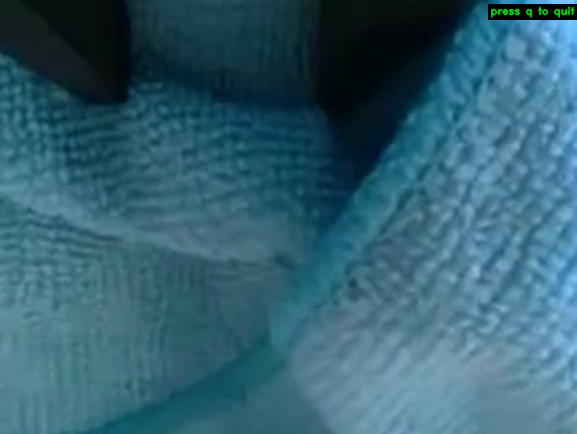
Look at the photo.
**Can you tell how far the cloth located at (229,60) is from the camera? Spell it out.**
one hundred three millimetres

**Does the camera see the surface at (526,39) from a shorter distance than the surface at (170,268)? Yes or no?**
yes

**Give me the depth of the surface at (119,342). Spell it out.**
one hundred nineteen millimetres

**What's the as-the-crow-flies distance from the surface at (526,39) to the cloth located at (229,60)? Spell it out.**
thirty-eight millimetres

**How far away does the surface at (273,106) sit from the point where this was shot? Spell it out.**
one hundred one millimetres

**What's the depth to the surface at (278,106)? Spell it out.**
one hundred one millimetres

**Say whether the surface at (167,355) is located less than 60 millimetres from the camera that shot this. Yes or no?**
no

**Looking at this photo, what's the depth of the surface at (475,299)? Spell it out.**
eighty-five millimetres

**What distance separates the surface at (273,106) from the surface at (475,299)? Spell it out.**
thirty-four millimetres

